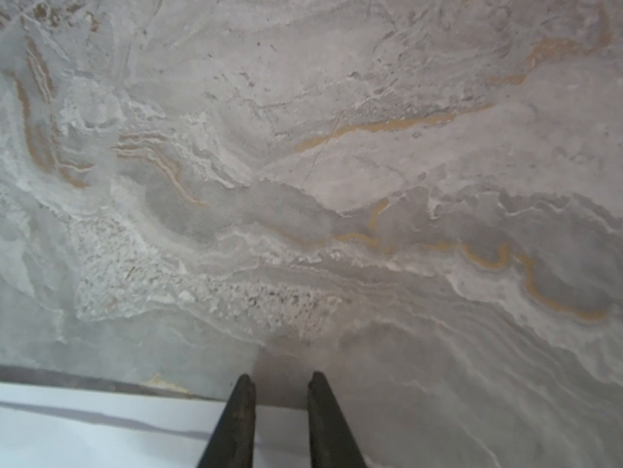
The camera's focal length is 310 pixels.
| the surface at (502, 103) depth estimate | 109 mm |
| the surface at (418, 96) distance from lens | 108 mm |
| real distance the surface at (418, 96) to the surface at (411, 227) | 43 mm |
| lens-to-surface at (309, 171) distance | 104 mm |
| estimated 3D distance, the surface at (309, 171) to the surface at (227, 393) | 73 mm |
| the surface at (224, 47) distance to camera | 104 mm |
| measured depth of the surface at (411, 227) | 106 mm |
